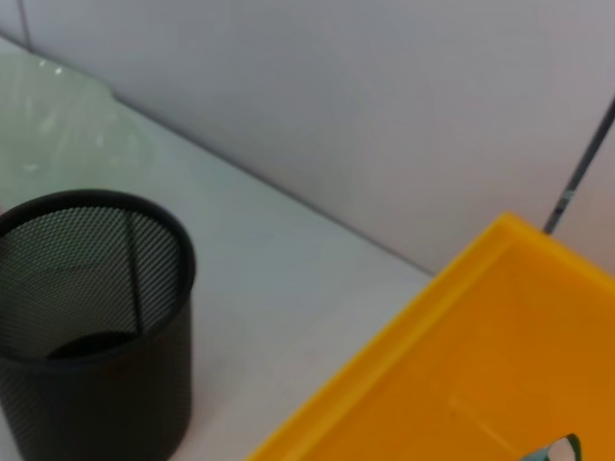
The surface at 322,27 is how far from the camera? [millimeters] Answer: Roughly 356 millimeters from the viewpoint.
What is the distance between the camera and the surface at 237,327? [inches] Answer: Estimated at 14.5 inches.
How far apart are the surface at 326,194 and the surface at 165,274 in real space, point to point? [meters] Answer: About 0.169 meters, straight-line.
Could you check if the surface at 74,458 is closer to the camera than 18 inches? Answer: yep
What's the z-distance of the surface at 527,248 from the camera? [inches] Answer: Maybe 10.6 inches.
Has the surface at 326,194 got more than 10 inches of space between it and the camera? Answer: yep
